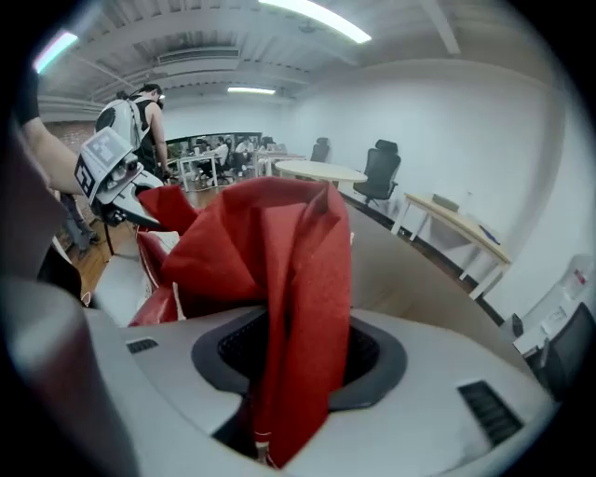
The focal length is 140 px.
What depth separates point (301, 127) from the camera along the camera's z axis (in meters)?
3.55

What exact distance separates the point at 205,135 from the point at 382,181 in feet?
16.61

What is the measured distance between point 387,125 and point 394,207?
133.4 cm

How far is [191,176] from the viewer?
3.36 m

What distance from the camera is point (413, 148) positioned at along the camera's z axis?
1.44 metres

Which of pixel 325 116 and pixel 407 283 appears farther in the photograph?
pixel 325 116

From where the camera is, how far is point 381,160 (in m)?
1.81

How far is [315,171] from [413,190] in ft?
5.29

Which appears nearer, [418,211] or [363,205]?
[418,211]

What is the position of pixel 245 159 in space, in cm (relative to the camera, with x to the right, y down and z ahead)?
(-176.4, -253.9, 417.9)

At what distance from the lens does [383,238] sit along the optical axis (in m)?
0.37

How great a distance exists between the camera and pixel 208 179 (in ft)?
10.26

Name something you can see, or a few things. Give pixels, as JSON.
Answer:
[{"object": "tablecloth", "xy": [278, 251]}]

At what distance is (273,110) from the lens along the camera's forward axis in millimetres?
3785

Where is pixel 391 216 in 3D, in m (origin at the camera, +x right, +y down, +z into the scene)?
(1.569, -0.321, 2.087)

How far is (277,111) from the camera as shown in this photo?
3.86 metres

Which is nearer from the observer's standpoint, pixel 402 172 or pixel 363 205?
pixel 402 172

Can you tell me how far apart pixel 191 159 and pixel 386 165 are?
3.77 metres
